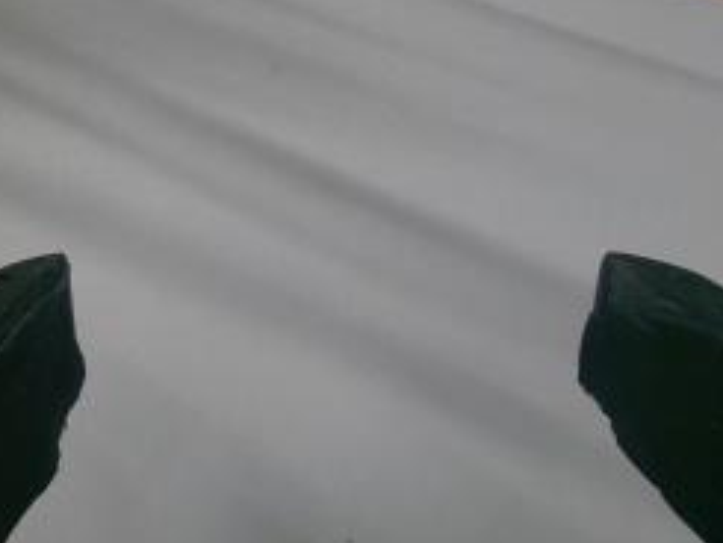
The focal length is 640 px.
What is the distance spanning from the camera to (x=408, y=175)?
0.224 metres

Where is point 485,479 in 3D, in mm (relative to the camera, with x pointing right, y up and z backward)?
(27, -47, -153)

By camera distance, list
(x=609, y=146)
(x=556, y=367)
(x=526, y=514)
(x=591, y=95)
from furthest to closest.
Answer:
1. (x=591, y=95)
2. (x=609, y=146)
3. (x=556, y=367)
4. (x=526, y=514)

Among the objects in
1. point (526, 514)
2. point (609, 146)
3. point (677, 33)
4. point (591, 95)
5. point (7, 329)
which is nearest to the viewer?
point (7, 329)

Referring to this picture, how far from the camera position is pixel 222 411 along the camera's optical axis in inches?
5.93

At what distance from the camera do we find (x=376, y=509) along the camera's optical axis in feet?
0.469

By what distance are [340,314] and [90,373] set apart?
0.067 meters

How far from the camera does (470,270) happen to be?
198mm

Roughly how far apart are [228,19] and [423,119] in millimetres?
105

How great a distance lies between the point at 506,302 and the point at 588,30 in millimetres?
197

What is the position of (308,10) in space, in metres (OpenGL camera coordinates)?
(-0.025, 0.124, -0.297)

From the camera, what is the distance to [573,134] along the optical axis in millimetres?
260

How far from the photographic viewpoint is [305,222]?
19.9cm

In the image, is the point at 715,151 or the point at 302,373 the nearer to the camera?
the point at 302,373

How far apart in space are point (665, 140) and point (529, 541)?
0.600ft

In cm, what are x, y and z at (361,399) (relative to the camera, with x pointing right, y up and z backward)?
(-0.1, -3.1, -16.0)

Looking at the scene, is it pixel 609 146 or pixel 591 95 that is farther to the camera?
pixel 591 95

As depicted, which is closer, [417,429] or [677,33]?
[417,429]

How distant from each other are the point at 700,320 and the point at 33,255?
16.0 centimetres

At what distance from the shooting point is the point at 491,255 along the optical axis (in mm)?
205

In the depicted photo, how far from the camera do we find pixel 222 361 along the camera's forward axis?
0.160 metres

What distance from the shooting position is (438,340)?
17.7 centimetres

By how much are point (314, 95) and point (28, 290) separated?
18.7 centimetres
